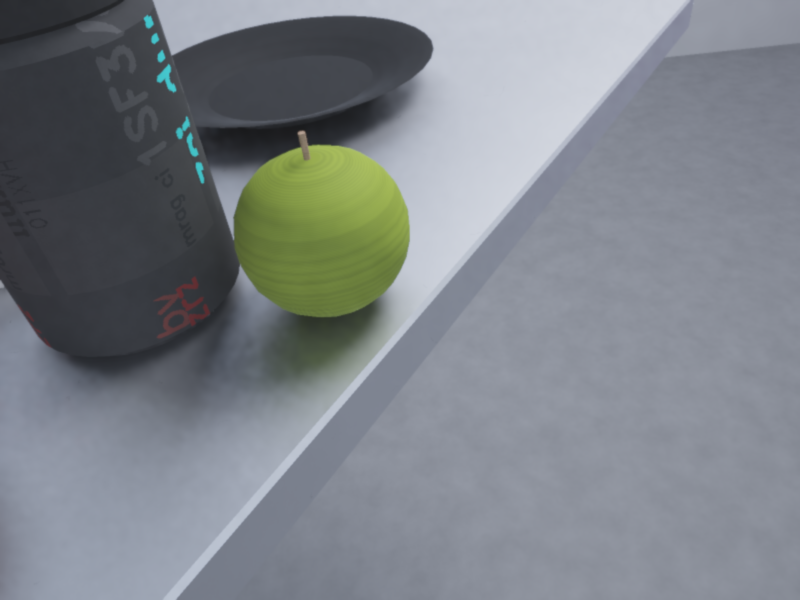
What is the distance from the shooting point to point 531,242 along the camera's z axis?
1.825 m

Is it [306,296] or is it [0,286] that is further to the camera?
[0,286]

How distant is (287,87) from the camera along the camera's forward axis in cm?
44.5

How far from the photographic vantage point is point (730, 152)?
209.9cm

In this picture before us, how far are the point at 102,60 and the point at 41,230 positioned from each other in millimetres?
59

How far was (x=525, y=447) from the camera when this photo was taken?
4.210 feet

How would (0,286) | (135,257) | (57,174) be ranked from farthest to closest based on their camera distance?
(0,286) > (135,257) > (57,174)

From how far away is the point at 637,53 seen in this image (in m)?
0.437

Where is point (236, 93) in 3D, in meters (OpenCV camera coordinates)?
(-0.118, -0.149, 0.446)

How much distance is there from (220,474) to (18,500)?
2.61 inches

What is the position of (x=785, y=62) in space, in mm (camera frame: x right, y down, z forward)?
(1633, -1006, 2612)

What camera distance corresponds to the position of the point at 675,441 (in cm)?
125.7

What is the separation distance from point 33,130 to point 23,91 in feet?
0.038

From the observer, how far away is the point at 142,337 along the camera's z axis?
239 millimetres

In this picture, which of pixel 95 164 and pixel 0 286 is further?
pixel 0 286

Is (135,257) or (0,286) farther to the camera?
(0,286)

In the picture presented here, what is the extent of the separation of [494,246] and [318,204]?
116mm

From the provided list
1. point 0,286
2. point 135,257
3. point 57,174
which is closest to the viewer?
point 57,174

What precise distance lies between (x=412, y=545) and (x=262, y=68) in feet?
3.049

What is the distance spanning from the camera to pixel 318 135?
15.26 inches

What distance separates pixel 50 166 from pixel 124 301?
0.183 feet

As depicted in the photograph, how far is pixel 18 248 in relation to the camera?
0.208m

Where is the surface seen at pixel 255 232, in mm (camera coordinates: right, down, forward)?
(-51, -24, 218)
